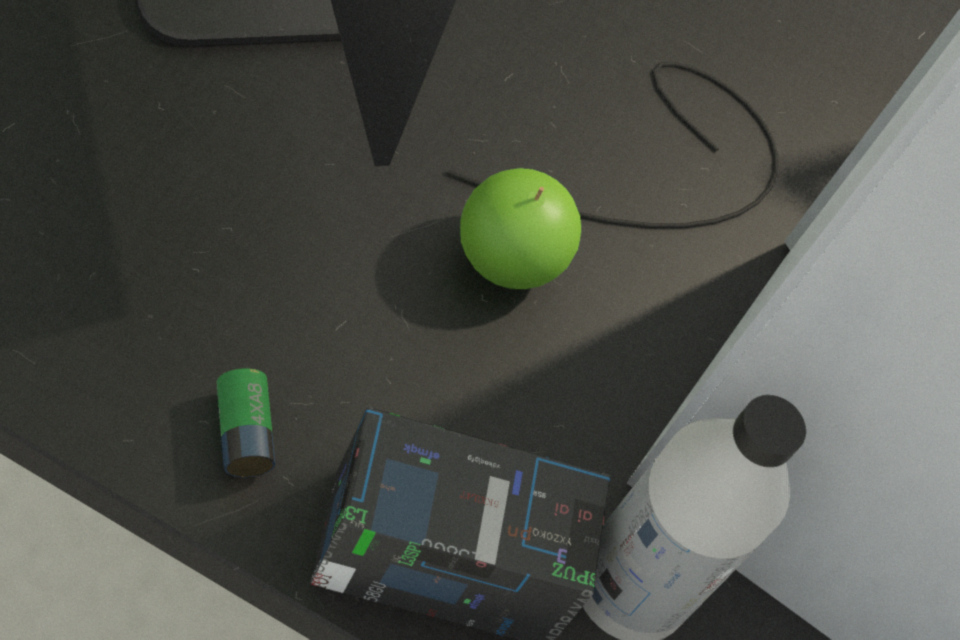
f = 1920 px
is the box seen at (462, 528) closer than 70 inches to the camera
(yes/no) -> yes
From this vantage point, how far off is the surface at (958, 483)? Don't use digits. -> thirty-five inches
Estimate the distance that separates the battery seen at (245, 423) and the bottle seen at (694, 518). Don't use digits. -> nine inches
Of the surface at (801, 221) and the bottle seen at (694, 518), which has the smaller depth? -> the bottle seen at (694, 518)
